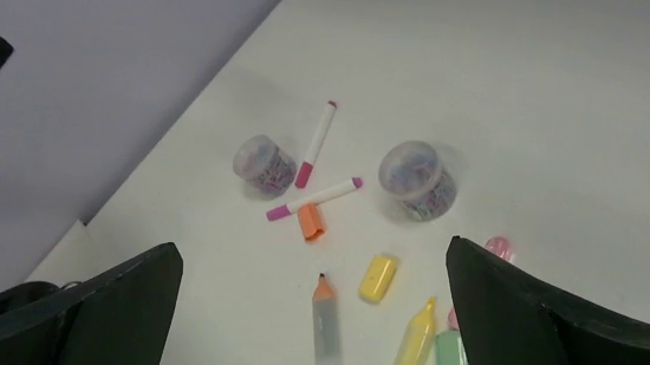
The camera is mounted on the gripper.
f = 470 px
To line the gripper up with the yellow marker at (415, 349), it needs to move 75 mm right.
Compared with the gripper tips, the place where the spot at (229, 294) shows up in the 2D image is lower.
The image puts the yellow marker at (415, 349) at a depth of 379 mm.
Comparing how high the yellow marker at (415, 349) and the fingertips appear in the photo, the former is lower.
